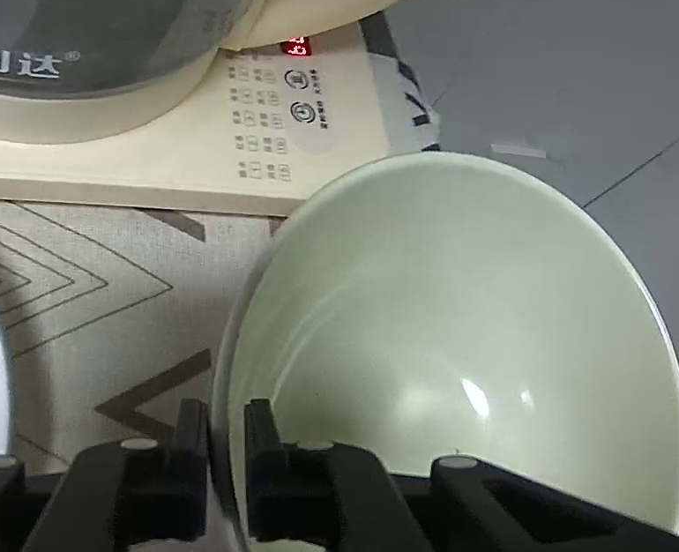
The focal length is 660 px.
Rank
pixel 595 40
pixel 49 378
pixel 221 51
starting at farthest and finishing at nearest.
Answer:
pixel 595 40 > pixel 221 51 > pixel 49 378

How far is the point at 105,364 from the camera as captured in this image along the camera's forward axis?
0.678 ft

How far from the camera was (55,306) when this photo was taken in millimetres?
205

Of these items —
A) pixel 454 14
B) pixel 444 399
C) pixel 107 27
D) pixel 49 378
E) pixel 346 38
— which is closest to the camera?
pixel 107 27

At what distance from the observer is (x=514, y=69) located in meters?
0.552

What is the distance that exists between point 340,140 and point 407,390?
10.1 centimetres

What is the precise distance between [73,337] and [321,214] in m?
0.098

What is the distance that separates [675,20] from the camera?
511 millimetres

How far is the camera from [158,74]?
0.192m

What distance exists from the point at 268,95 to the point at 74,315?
0.367ft

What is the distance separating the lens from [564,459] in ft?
0.684

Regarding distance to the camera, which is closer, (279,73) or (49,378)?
(49,378)

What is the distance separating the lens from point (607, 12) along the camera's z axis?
49.2 centimetres

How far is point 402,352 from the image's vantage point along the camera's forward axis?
0.217 m

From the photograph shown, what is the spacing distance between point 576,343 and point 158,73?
160 millimetres

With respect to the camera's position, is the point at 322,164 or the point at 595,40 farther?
the point at 595,40

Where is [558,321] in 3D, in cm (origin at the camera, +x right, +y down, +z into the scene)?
(7.3, 1.5, 20.8)

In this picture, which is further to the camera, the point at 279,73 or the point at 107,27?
the point at 279,73

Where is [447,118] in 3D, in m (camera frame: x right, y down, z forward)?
(0.106, -0.149, 0.614)

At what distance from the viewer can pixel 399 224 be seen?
0.193 m

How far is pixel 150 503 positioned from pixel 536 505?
5.9 centimetres

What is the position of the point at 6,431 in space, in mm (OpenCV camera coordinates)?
(-89, 44, 159)

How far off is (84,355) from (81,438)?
28mm
